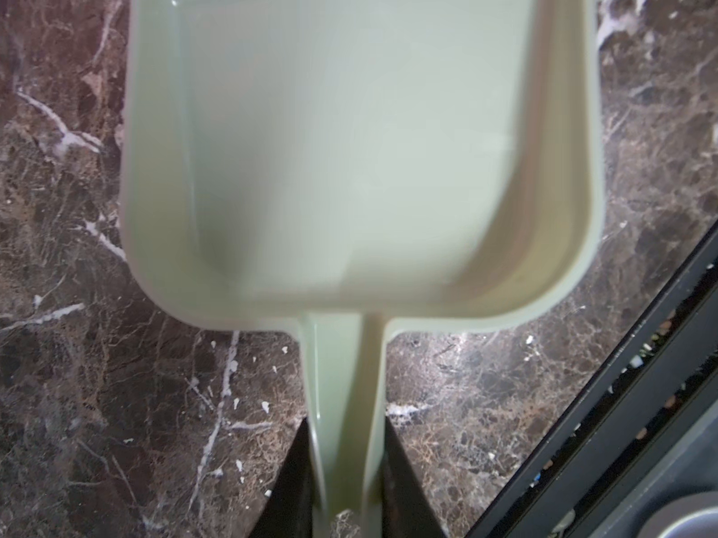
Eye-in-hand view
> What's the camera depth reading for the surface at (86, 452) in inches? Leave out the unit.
10
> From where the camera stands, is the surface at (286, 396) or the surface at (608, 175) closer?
surface at (608, 175)
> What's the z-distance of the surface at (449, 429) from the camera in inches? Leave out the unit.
8
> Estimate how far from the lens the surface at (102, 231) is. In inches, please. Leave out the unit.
8
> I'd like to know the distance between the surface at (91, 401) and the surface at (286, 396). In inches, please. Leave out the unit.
7
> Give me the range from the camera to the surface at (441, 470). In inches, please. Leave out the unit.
8
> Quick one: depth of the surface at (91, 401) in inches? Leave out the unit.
9
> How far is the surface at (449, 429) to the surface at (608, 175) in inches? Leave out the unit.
7
